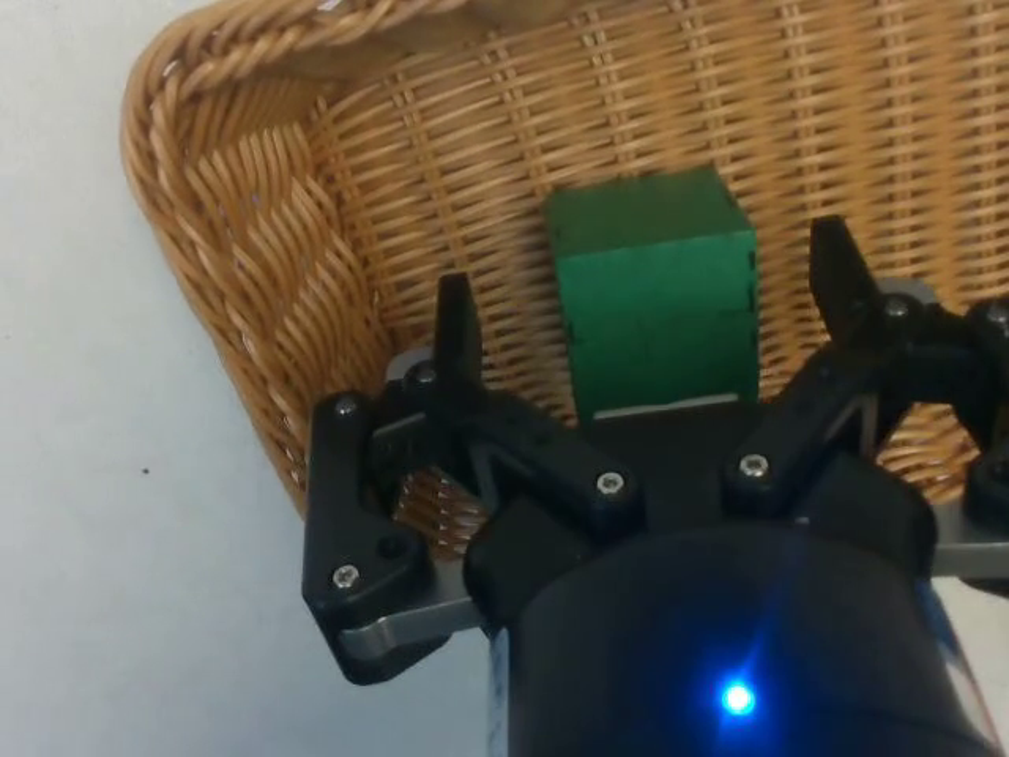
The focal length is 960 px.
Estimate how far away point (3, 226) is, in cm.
30.3
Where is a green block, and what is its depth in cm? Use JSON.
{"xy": [656, 251], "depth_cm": 23.6}
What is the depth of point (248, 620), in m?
0.39
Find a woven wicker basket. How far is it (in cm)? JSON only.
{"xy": [335, 153], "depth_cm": 27.6}
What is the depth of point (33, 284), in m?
0.31
